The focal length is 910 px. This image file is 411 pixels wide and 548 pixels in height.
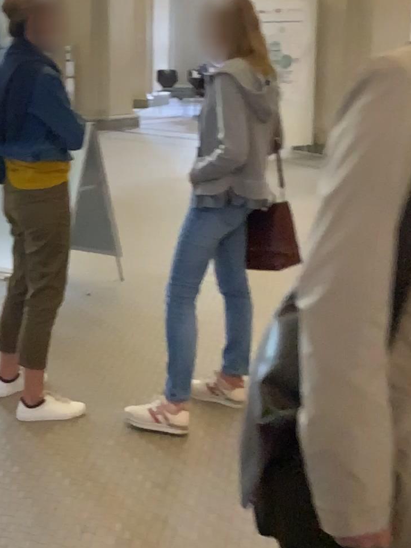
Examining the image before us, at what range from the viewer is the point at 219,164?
334 centimetres

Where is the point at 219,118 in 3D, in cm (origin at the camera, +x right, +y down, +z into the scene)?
(5, -56, 326)

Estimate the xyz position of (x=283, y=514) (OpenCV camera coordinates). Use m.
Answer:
(0.12, 0.36, 1.44)

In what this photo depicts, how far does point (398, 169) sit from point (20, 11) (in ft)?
7.89

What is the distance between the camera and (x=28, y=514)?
2.90 metres

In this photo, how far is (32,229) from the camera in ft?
11.3

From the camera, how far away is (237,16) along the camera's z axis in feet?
10.7

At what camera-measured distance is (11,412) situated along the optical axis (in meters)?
3.60

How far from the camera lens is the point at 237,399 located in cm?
377

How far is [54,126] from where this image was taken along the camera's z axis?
131 inches

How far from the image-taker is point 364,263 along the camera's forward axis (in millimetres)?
1193

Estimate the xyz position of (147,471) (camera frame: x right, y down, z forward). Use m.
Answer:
(-0.20, 0.68, 3.21)

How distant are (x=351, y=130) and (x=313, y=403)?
0.37m

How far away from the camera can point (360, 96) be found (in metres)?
1.27
